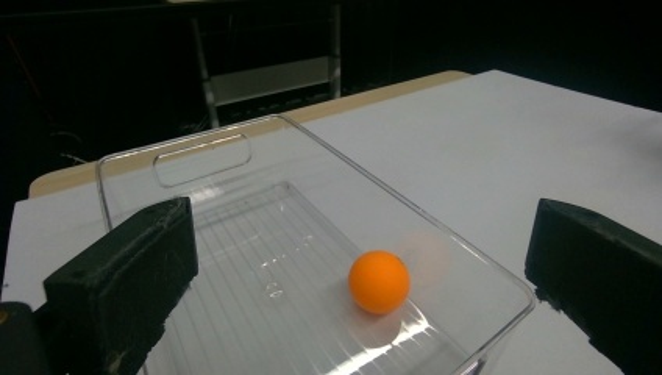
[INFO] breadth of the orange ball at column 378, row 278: 38 millimeters
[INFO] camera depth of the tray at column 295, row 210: 330 millimeters
